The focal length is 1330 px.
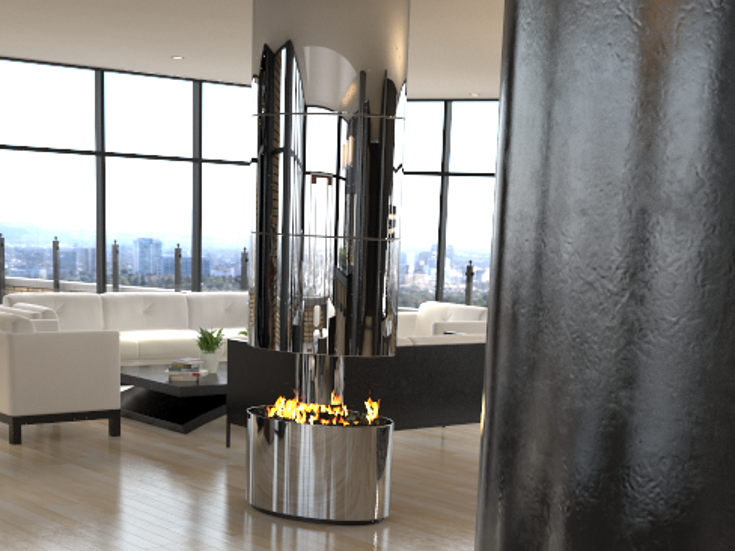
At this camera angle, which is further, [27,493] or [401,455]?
[401,455]

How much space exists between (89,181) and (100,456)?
3.94 m

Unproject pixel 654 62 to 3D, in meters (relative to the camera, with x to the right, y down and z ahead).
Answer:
(0.38, -0.28, 1.83)

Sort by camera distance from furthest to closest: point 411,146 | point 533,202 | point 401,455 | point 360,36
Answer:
point 411,146 → point 401,455 → point 360,36 → point 533,202

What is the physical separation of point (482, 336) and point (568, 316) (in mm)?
7710

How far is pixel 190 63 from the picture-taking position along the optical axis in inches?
445

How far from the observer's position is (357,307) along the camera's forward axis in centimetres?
682

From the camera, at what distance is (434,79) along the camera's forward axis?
11.6m

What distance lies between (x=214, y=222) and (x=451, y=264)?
242 centimetres

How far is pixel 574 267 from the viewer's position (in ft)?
6.23

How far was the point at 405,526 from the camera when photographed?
6929mm

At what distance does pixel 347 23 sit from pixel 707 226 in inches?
201

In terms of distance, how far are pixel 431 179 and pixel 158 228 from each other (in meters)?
2.86

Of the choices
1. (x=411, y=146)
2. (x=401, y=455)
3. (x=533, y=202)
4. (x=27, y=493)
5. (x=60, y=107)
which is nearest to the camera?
(x=533, y=202)

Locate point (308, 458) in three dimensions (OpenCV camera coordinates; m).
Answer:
(-0.31, 0.95, 6.89)

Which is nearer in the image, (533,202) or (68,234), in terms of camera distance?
(533,202)

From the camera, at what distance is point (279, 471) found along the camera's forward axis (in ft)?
22.9

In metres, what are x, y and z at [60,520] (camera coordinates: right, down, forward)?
(-1.59, 1.25, 6.80)

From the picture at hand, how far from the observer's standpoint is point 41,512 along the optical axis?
22.8 ft

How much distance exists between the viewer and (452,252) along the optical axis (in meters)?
13.5

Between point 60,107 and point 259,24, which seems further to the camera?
point 60,107

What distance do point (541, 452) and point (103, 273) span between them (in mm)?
10412

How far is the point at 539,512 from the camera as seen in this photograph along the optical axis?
76.2 inches
